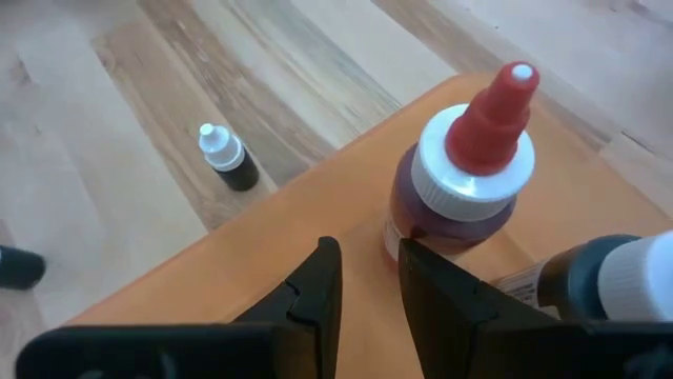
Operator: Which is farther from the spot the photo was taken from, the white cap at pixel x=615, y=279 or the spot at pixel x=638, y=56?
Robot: The spot at pixel x=638, y=56.
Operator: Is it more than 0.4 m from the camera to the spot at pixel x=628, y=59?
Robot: No.
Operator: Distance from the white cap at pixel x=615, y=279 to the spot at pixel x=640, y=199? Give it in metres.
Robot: 0.137 m.
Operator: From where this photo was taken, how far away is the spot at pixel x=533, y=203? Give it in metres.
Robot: 0.177 m.
